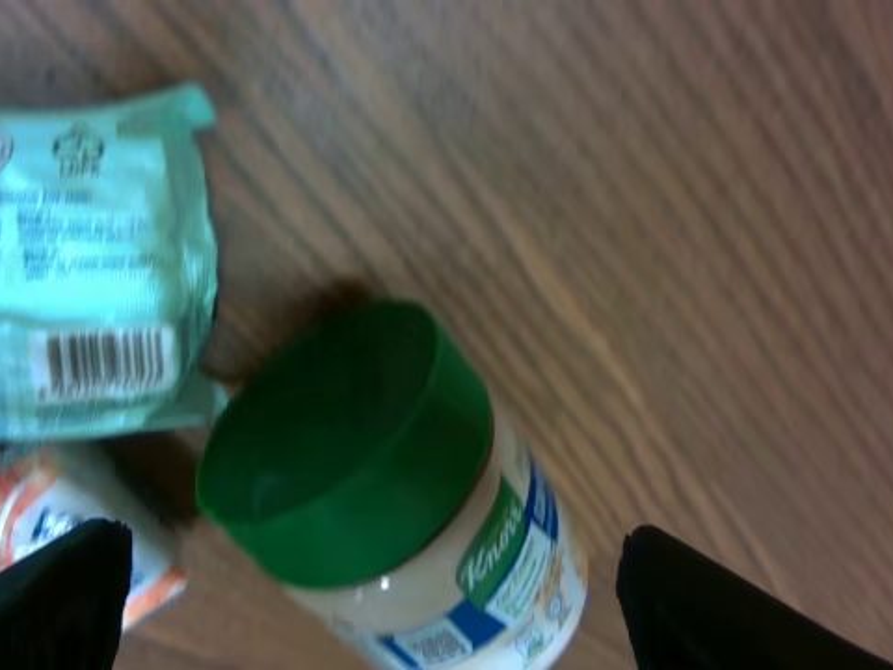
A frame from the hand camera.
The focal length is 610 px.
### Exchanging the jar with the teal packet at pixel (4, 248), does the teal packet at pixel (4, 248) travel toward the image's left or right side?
right

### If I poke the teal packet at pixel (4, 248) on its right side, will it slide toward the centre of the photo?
no

